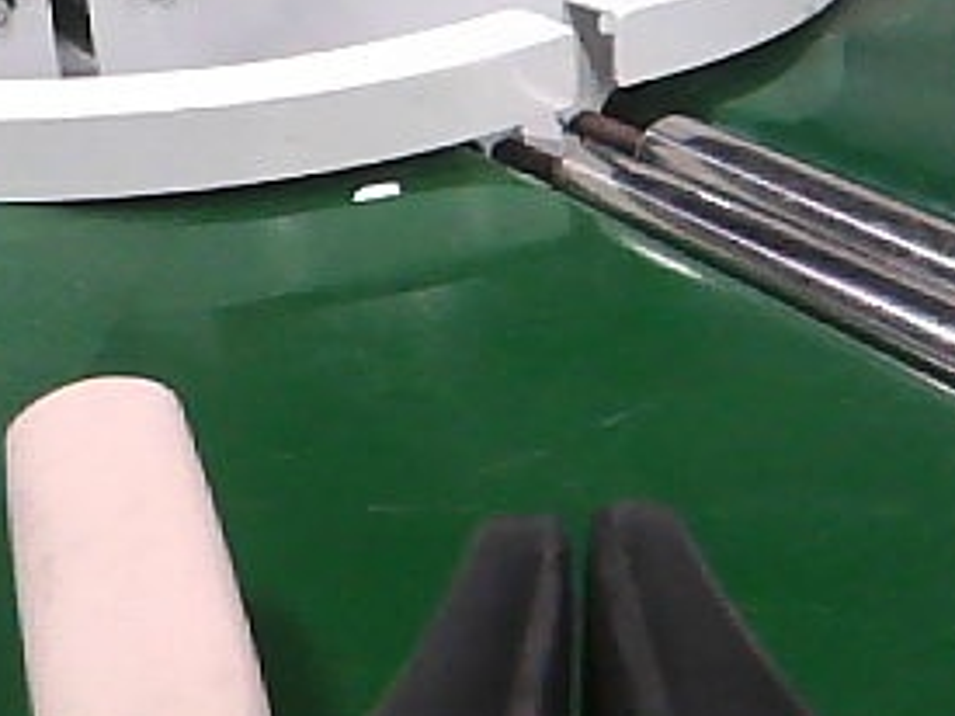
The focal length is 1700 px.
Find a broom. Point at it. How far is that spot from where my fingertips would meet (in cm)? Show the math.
Where the fingertips would meet: pixel (568, 628), depth ~ 12.0 cm
Broom: pixel (137, 648), depth ~ 29.5 cm
Forward = object depth - fingertip depth = 29.5 - 12.0 = 17.5 cm
Right of the fingertips ~ -7.5 cm
Down from the fingertips ~ 4.7 cm
Straight-line distance = sqrt(forward**2 + right**2 + down**2) = sqrt(17.5**2 + (-7.5)**2 + 4.7**2) = 19.6 cm
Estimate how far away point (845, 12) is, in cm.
82.6
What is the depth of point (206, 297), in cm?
54.4
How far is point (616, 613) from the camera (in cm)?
10.0
